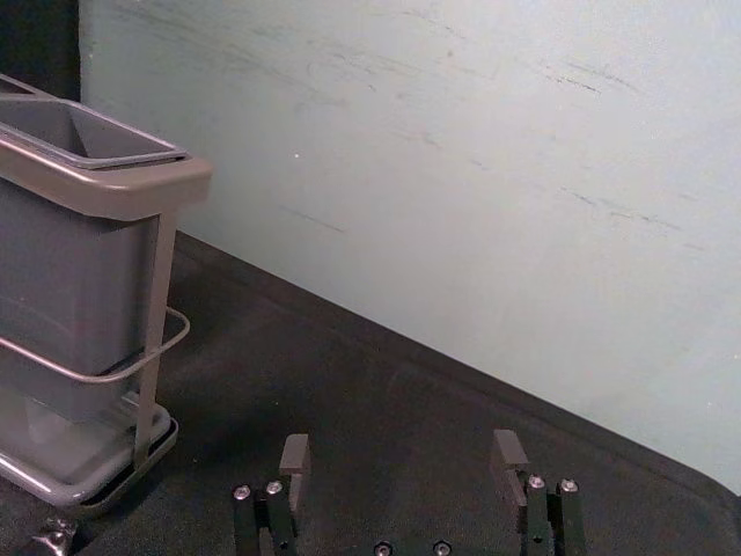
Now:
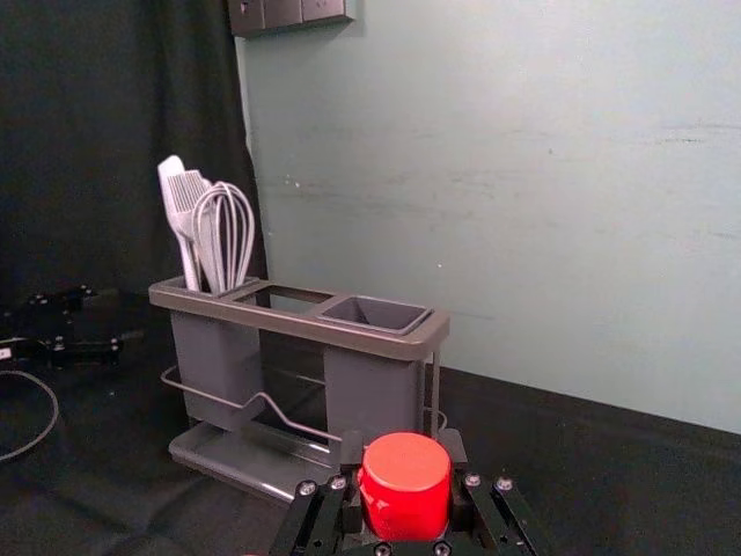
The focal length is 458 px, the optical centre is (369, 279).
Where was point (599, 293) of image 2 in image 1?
[453, 229]
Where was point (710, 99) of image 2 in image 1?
[621, 46]
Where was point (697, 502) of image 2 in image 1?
[479, 466]
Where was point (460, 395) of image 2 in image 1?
[261, 303]
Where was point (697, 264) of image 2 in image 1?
[552, 223]
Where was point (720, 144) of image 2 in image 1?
[613, 101]
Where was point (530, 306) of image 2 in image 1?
[382, 226]
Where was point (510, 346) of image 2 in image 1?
[350, 265]
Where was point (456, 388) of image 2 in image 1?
[260, 294]
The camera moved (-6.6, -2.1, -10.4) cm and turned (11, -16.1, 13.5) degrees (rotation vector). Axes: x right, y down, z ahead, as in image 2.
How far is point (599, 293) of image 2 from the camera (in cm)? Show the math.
In image 1: (453, 229)
Lens distortion: small
With the camera's turn undone = (453, 229) rotated by (-11, 16.1, -13.5) degrees = (590, 280)
Parallax in y = 280 − 293 = -13 px
Pixels from centre = 280 − 279 = 1 px
Depth = (focal length × move down − pixels from centre × move ahead) ÷ parallax = (458 × (-2.1) − 1 × (-10.4)) ÷ (-13) = (-961.8 − (-10.4)) ÷ (-13) = -951.4 ÷ (-13) = 73.2 cm
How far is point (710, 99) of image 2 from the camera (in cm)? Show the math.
In image 1: (621, 46)
Lens distortion: small
With the camera's turn undone = (621, 46) rotated by (-11, 16.1, -13.5) degrees = (722, 43)
Parallax in y = 43 − 99 = -56 px
Pixels from centre = 43 − 279 = -236 px
Depth = (focal length × move down − pixels from centre × move ahead) ÷ parallax = (458 × (-2.1) − (-236) × (-10.4)) ÷ (-56) = (-961.8 − 2454.4) ÷ (-56) = -3416.2 ÷ (-56) = 61.0 cm
